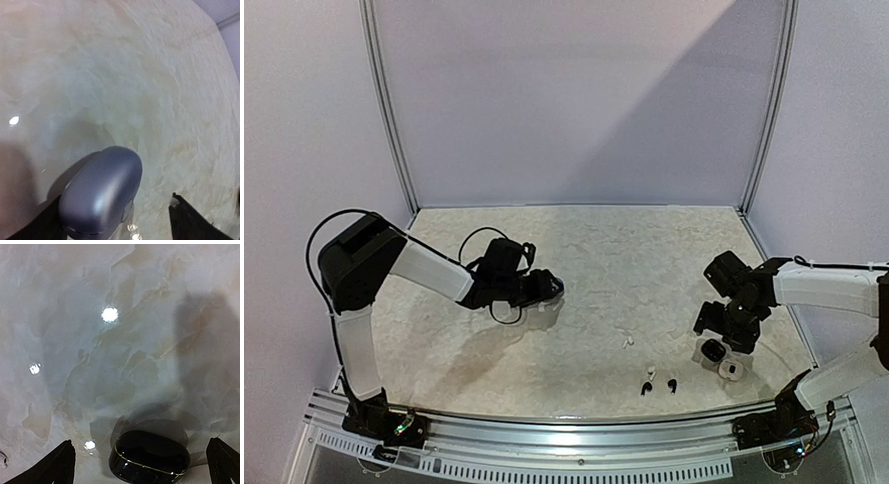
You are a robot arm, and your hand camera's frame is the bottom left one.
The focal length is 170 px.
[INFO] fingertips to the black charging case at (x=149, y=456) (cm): 0.6
